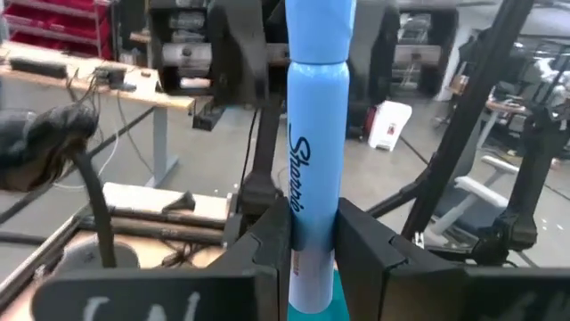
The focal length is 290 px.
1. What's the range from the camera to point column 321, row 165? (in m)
~0.083 meters
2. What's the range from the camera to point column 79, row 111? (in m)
~0.388 meters
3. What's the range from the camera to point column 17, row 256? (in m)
~1.485 meters
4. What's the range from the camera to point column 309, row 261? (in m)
~0.098 meters
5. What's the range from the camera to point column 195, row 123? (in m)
~1.903 meters
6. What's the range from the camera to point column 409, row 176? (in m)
~3.388 meters
